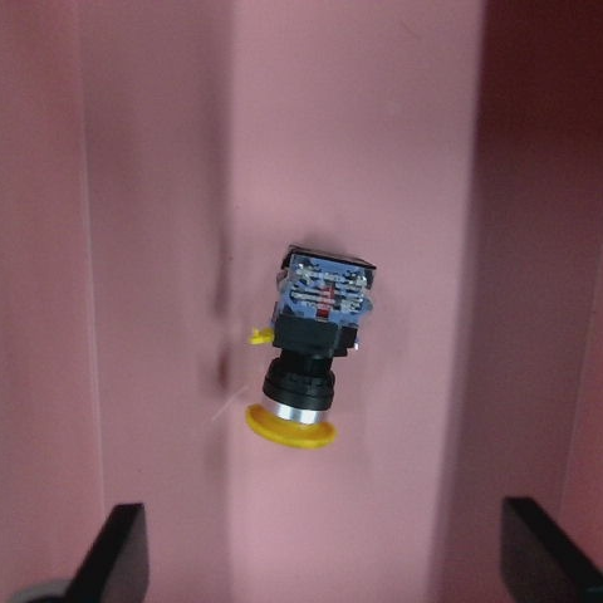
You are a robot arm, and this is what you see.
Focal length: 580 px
Along the gripper's pointing direction, how far is the fingertip plane from the pink tray located at [21, 314]? Say it as you would aloud.
=> Thirty-two millimetres
Which direction and how far sideways to align the fingertips with the pink tray located at [21, 314]? Say it as you would aloud.
=> Left ninety-three millimetres
in gripper frame, up/down to the pink tray located at [21, 314]? Say it as you would aloud.
=> Up fifty millimetres
